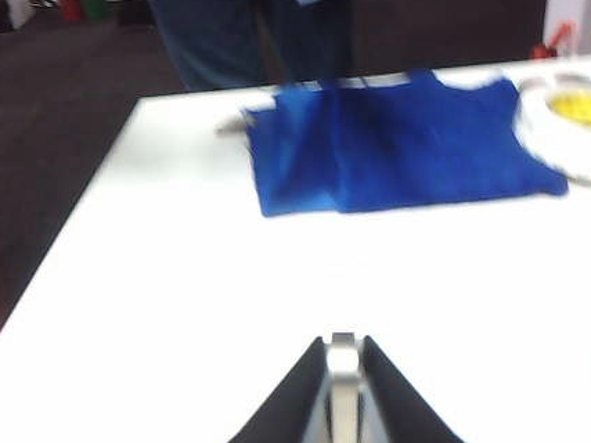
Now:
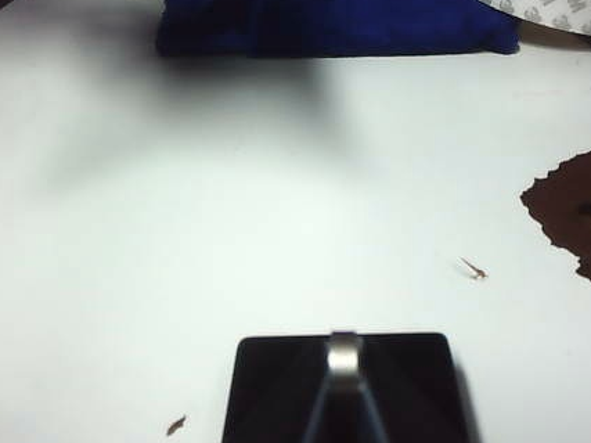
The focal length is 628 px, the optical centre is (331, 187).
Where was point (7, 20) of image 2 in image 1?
[116, 174]
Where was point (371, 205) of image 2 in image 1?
[482, 381]
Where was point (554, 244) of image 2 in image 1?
out of view
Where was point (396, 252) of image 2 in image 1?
[512, 430]
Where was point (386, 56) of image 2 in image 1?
[457, 205]
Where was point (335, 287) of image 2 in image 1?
out of view
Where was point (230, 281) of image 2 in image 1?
out of view
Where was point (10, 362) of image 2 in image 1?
out of view
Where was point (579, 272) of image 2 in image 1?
out of view
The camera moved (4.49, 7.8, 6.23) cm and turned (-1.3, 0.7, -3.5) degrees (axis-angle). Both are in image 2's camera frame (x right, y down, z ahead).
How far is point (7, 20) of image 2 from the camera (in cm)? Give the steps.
In image 1: (116, 174)
Lens distortion: small
With the camera's turn undone = (116, 174) rotated by (1.3, -0.7, 3.5) degrees = (109, 146)
Parallax in y = 146 - 20 = 126 px
Pixels from centre = 146 - 187 = -41 px
Depth = (focal length × move down - pixels from centre × move ahead) / parallax = (628 × 7.8 - (-41) × 6.23) / 126 = (4898.4 - (-255.43)) / 126 = 5153.83 / 126 = 40.9 cm
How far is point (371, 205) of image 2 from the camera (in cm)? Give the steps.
In image 1: (482, 381)
Lens distortion: small
With the camera's turn undone = (482, 381) rotated by (1.3, -0.7, 3.5) degrees = (461, 374)
Parallax in y = 374 - 205 = 169 px
Pixels from centre = 374 - 187 = 187 px
Depth = (focal length × move down - pixels from centre × move ahead) / parallax = (628 × 7.8 - 187 × 6.23) / 169 = (4898.4 - 1165.01) / 169 = 3733.39 / 169 = 22.1 cm
